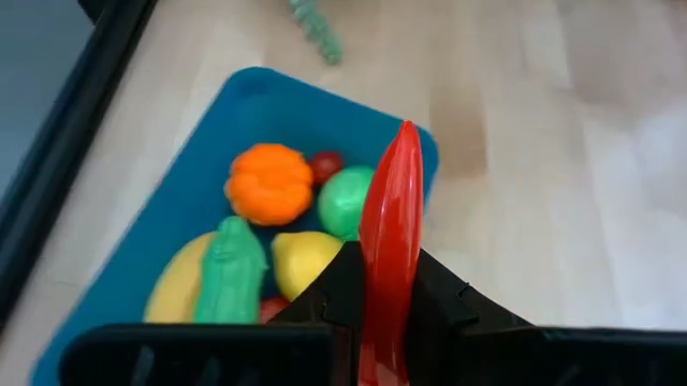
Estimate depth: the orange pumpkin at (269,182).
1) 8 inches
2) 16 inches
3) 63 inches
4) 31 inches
1) 8 inches

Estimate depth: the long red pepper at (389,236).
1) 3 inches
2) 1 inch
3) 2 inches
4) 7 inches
1) 3 inches

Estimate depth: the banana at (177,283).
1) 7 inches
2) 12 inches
1) 7 inches

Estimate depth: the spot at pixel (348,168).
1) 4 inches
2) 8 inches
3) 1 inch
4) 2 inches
2) 8 inches

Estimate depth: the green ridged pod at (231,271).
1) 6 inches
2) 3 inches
1) 6 inches

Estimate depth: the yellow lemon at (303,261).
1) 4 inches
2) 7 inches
2) 7 inches

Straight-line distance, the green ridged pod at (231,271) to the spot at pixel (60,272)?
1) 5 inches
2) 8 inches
1) 5 inches

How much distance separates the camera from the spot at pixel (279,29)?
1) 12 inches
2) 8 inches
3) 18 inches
1) 12 inches

